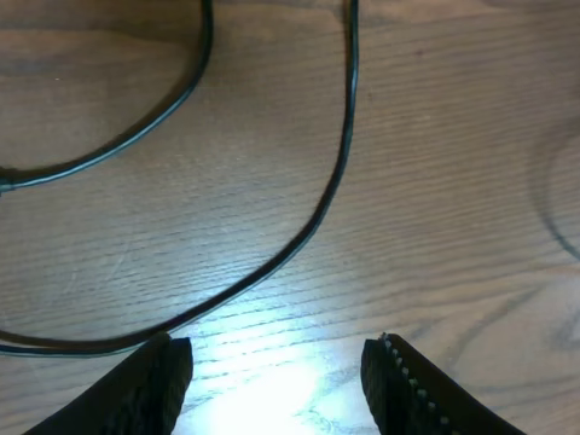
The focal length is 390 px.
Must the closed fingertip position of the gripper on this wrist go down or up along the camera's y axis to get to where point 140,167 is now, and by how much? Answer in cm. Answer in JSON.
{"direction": "up", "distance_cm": 5.9}

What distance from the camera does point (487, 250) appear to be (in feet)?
0.843

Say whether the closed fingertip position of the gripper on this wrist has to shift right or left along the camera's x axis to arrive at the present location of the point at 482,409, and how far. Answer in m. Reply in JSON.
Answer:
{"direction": "right", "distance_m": 0.034}

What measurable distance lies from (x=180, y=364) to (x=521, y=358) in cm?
27.2

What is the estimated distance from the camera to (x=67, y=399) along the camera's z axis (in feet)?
0.668

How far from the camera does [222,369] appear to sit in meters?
0.224

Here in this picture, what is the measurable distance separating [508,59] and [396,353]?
0.224m

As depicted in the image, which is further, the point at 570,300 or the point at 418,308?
the point at 570,300

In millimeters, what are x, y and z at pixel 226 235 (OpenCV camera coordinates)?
(-34, 9, 211)

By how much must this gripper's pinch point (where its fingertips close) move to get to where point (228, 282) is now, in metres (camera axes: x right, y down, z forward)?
(-0.030, 0.002, 0.121)

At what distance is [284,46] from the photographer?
20.3 centimetres

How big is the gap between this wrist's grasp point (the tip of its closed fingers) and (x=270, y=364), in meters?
0.146

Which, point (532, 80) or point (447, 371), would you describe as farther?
point (447, 371)

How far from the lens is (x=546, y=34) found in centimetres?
24.2

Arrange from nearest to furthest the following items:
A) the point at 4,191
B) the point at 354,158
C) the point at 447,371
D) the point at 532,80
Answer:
1. the point at 4,191
2. the point at 354,158
3. the point at 532,80
4. the point at 447,371

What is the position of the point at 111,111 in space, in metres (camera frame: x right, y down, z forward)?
(-0.086, -0.051, 0.187)

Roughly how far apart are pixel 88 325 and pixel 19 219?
63 mm

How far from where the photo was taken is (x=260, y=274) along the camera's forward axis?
8.65 inches

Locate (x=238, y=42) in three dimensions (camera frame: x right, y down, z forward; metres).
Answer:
(-0.026, -0.088, 0.197)

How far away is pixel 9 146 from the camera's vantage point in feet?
0.583

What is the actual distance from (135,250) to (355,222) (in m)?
0.122

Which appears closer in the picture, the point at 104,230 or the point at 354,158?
the point at 104,230

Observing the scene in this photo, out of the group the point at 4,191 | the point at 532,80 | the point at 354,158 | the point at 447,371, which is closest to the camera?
the point at 4,191

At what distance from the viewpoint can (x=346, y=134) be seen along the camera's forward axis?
217 mm

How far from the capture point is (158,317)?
20.9 cm

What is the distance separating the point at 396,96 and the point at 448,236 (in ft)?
0.303

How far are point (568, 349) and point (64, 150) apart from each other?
35.4 centimetres
